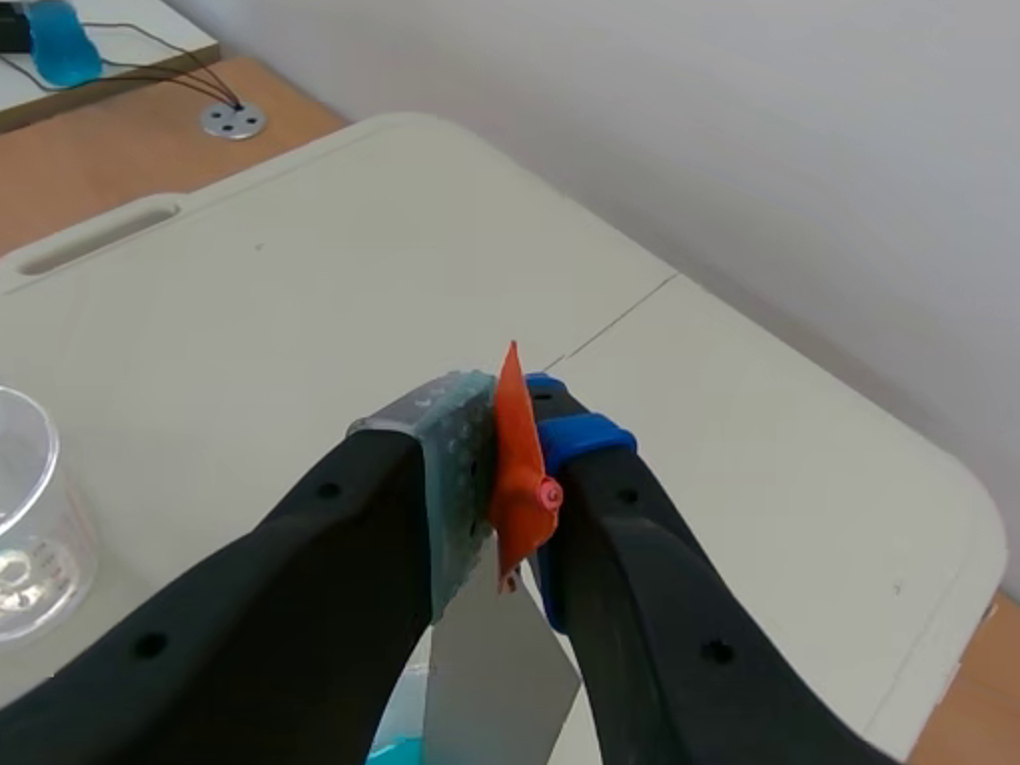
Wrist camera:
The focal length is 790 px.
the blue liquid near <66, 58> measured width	61 mm
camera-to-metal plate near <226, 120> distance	924 mm
